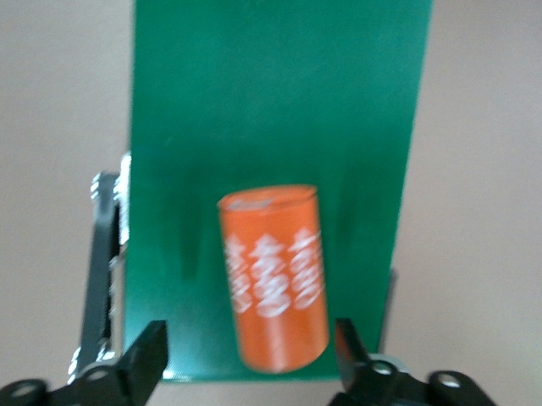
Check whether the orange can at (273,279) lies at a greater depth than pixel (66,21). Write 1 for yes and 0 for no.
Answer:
0
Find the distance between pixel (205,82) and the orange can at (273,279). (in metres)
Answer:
0.101 m.
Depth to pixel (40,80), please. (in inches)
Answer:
8.4 in.
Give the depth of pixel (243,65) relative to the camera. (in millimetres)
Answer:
161 mm.
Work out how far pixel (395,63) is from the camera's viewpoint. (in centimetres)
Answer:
17.0 cm.
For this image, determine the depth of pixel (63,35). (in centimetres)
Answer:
21.1 cm.
